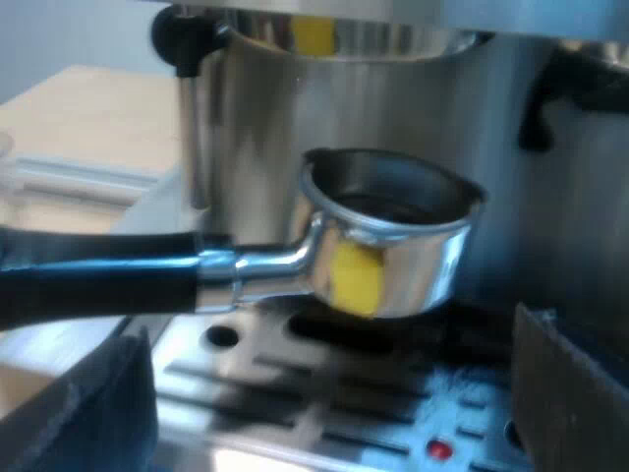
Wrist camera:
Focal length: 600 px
In terms of distance to the camera, between the holder @ 393,246 and the drip tray @ 295,393 the larger belongs to the drip tray.
In terms of distance to the camera, between the spot at pixel 278,381 and the spot at pixel 365,262 the larger belongs to the spot at pixel 278,381.
In terms of distance to the camera, between the spot at pixel 29,32 and the espresso machine @ 246,118 the larger belongs to the spot at pixel 29,32.
In terms of distance to the camera, between the spot at pixel 489,339 and the spot at pixel 452,435 the larger belongs to the spot at pixel 489,339.
The spot at pixel 589,312 is at a depth of 31.1 centimetres.
The spot at pixel 489,339 lies at a distance from the drip tray @ 295,393 of about 10.3 centimetres.
